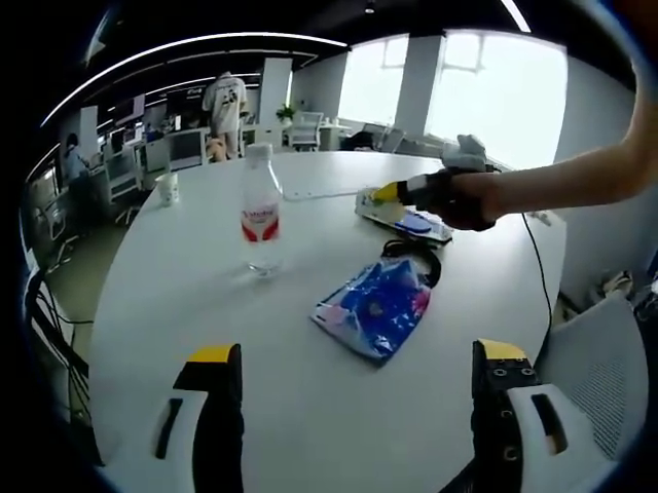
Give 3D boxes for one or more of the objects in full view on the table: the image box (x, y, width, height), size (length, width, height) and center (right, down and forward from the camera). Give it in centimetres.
- blue plastic packet: [310, 258, 121, 107], [13.6, 10.4, 3.9], [6.0, 6.6, 25.0] cm

